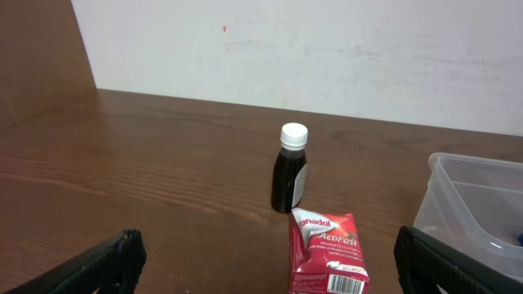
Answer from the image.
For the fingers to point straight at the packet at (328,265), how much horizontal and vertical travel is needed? 2.3 inches to the right / 5.0 inches down
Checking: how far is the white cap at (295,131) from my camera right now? 11.6 inches
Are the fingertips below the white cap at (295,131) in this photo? Yes
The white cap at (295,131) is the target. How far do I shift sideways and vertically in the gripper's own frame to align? 1.4 inches to the right / 1.6 inches down
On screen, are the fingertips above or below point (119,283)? Above
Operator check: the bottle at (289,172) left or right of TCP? Right
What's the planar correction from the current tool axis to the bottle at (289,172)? 1.2 inches to the right / 3.6 inches down
